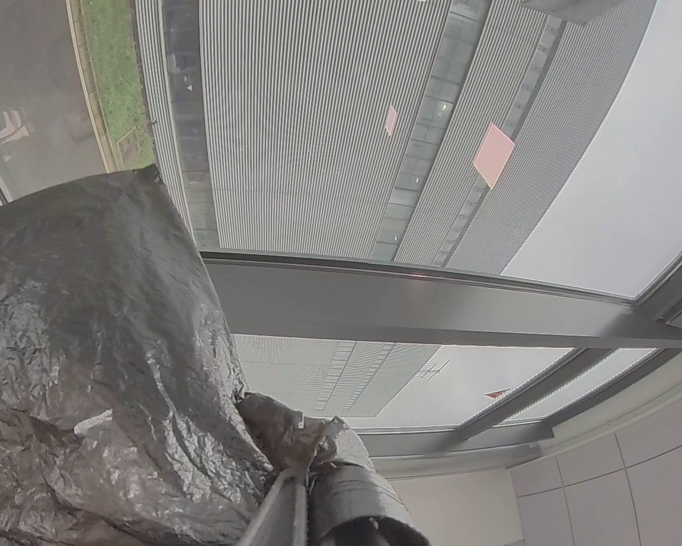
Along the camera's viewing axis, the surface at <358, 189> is 22.0 inches out.
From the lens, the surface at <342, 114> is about 18.0 inches away.
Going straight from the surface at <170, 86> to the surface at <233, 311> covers 15.9 inches.
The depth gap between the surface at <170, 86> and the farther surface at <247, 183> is 5.8 inches.
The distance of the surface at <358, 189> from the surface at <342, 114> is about 5.5 inches.
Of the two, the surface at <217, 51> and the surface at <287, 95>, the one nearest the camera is the surface at <217, 51>.
